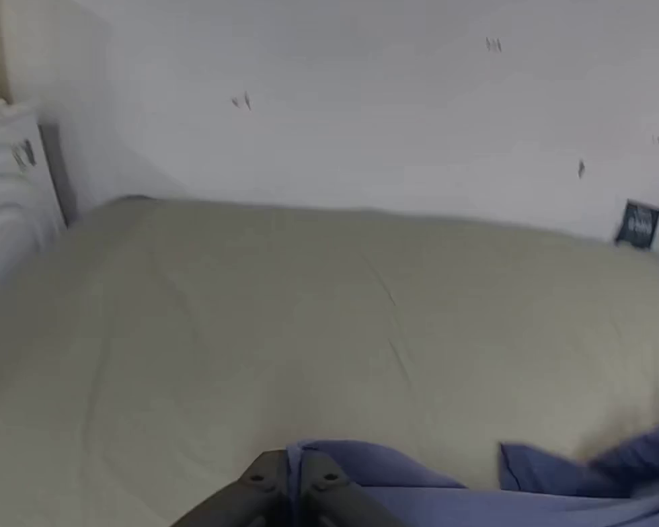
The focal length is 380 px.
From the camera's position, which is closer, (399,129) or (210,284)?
(210,284)

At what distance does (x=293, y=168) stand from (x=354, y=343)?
619mm

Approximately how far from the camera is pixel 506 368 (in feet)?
1.728

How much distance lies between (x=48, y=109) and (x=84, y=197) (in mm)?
326

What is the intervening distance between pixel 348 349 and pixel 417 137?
656 mm

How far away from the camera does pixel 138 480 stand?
0.342 metres

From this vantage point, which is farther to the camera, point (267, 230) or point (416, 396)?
point (267, 230)

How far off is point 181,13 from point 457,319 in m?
0.971

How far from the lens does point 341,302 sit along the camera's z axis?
2.105 ft

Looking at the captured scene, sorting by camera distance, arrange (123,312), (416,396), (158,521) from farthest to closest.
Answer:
(123,312) > (416,396) > (158,521)

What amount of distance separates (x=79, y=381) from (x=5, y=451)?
0.151m

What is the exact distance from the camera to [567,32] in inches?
30.37

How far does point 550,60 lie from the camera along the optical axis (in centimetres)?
82.0

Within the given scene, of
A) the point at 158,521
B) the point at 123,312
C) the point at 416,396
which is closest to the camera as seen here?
the point at 158,521

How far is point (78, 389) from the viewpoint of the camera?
434 mm

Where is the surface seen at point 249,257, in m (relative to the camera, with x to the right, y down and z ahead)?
(-0.158, -0.014, 0.749)

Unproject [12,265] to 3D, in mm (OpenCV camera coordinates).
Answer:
(-825, -15, 768)

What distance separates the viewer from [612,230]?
1.042 meters

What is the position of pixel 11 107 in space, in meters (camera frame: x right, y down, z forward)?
(-0.839, -0.450, 0.733)

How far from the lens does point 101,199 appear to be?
1094 millimetres

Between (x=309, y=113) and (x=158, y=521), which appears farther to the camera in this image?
(x=309, y=113)

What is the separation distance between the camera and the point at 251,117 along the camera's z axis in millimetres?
959

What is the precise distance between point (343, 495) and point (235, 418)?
393 millimetres
